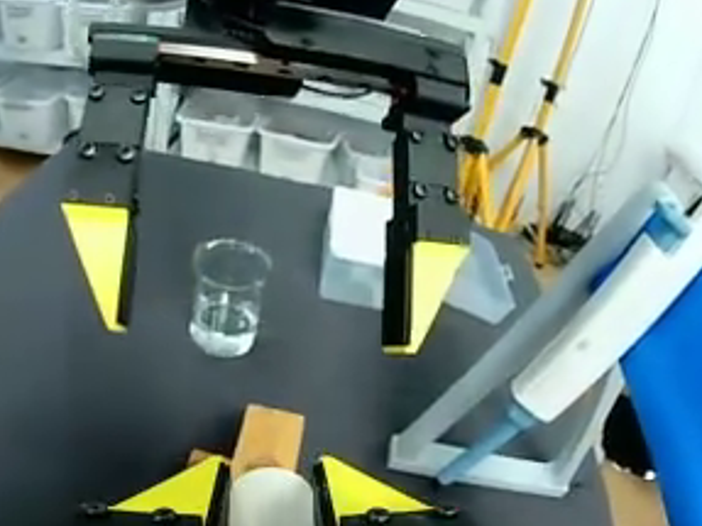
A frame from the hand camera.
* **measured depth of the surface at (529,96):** 218 cm
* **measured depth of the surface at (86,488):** 30 cm
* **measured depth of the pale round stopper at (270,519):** 8 cm
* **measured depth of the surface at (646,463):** 142 cm
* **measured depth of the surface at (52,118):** 177 cm
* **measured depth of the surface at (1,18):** 160 cm
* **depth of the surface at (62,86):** 184 cm
